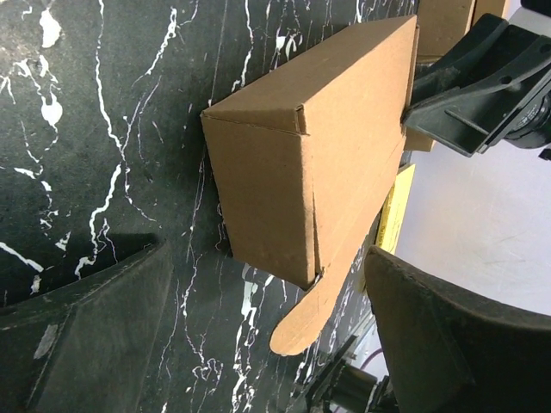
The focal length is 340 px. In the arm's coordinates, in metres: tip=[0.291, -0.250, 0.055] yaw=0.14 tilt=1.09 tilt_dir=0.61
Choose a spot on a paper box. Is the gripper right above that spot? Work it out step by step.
Paper box: pixel (305, 142)
Going straight down, the gripper lands at: (197, 229)
Error right in the picture: about 0.006 m
Error up in the picture: about 0.050 m
Picture right, in the arm's axes = (cos(yaw), sin(yaw)) = (cos(0.14), sin(0.14)) = (0.990, 0.140)
Picture up, in the arm's axes = (-sin(yaw), cos(yaw)) = (-0.140, 0.990)
Move = error right * picture right + error up * picture up = 0.006 * (0.990, 0.140) + 0.050 * (-0.140, 0.990) = (-0.001, 0.050) m
Target = tip + move = (0.291, -0.250) + (-0.001, 0.050) = (0.290, -0.200) m
Distance to move = sqrt((-0.001)^2 + 0.050^2) = 0.050 m
Lined up (within 0.02 m)? 0.050 >= 0.02, so no
